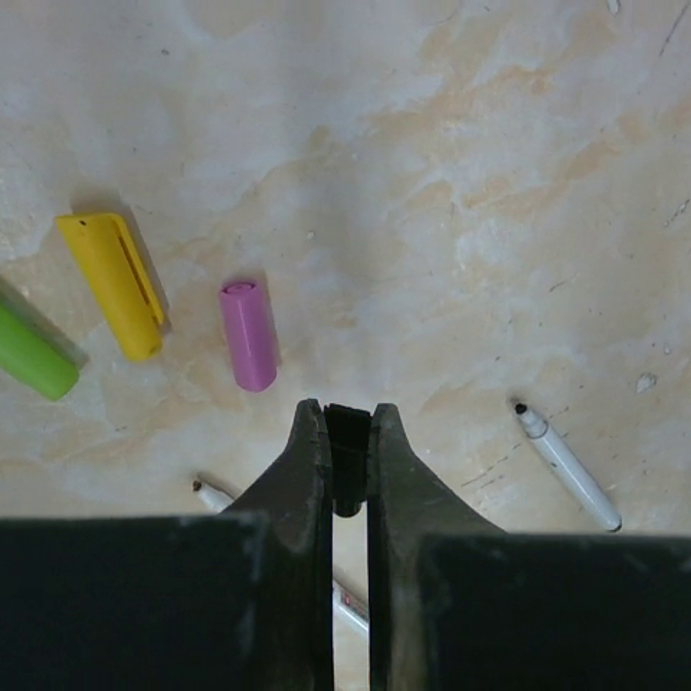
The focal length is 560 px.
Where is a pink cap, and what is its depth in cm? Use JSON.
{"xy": [245, 305], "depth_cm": 15.6}
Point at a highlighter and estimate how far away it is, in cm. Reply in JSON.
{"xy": [101, 244], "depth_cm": 13.8}
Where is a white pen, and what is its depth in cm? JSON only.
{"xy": [552, 446], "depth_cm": 21.1}
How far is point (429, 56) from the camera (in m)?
0.145
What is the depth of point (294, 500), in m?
0.085
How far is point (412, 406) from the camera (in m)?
0.193
